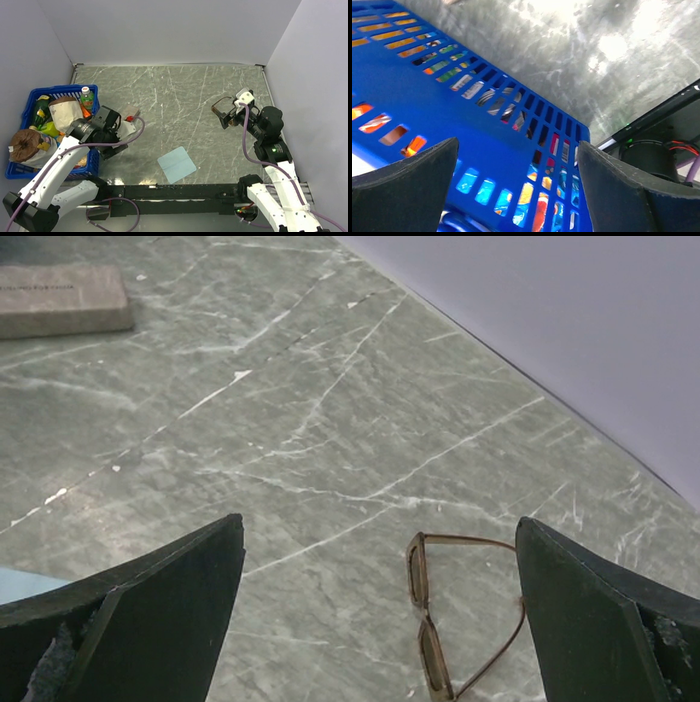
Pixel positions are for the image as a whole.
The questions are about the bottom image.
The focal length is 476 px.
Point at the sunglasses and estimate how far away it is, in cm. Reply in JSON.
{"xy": [436, 661], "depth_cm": 40.4}
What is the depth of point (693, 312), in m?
0.51
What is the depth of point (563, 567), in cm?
10.8
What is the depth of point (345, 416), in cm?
53.4
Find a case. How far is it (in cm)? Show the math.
Position in the image: (60, 301)
Endpoints: (65, 263), (67, 334)
Size in pixels = sqrt((67 - 65)**2 + (334 - 263)**2) = 71 px
Real size ~ 7.4 cm
Depth = focal length * real size / size in pixels = 476 * 7.4 / 71 = 49.6 cm
